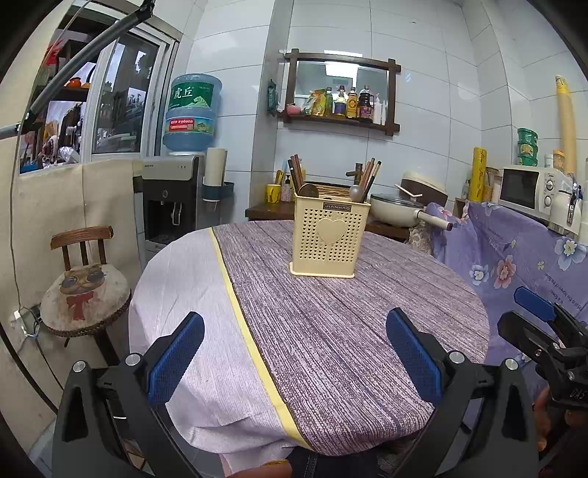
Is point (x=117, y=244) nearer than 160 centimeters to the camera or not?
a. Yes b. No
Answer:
a. Yes
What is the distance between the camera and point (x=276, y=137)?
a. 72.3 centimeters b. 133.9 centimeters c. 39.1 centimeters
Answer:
b. 133.9 centimeters
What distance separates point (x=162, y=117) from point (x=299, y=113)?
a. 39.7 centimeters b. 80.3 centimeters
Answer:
b. 80.3 centimeters
